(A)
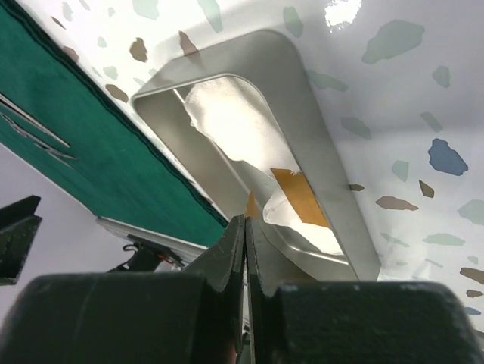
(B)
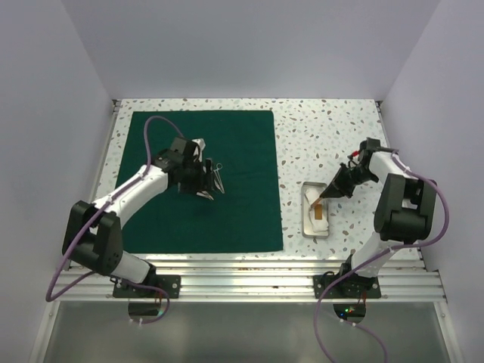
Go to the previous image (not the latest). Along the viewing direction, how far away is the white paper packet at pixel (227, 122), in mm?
Close to 159mm.

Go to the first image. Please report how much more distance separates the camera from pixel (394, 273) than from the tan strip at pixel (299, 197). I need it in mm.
About 33mm further away.

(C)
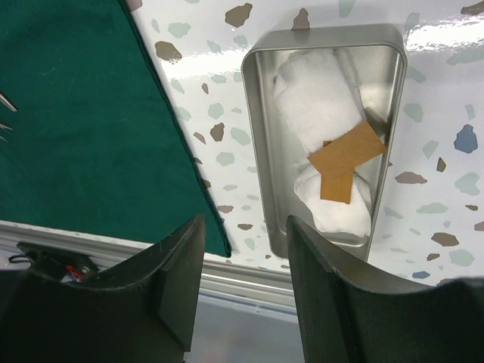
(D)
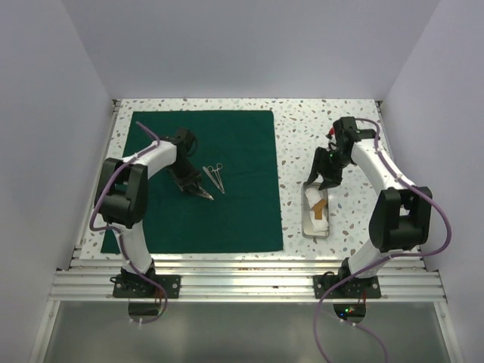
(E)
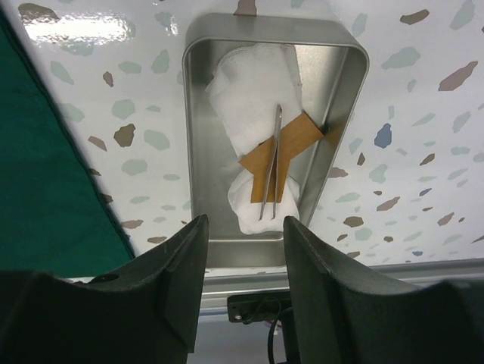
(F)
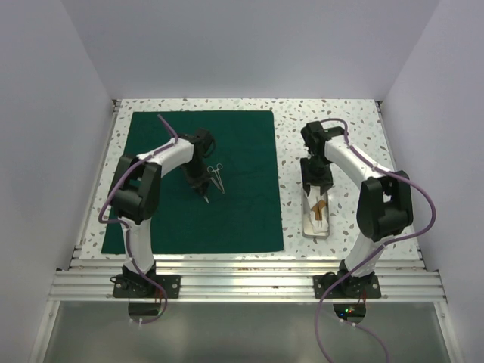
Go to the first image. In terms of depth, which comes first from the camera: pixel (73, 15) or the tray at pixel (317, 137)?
The tray at pixel (317, 137) is the nearer one.

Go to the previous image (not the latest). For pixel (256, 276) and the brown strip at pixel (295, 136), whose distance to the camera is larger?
Pixel (256, 276) is the more distant one.

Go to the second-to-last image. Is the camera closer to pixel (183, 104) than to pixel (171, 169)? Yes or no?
Yes

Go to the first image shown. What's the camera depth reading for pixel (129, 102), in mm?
I'd say 217mm.

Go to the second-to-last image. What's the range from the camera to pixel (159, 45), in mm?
153mm from the camera.

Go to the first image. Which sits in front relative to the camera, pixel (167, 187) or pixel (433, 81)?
The nearer one is pixel (433, 81).

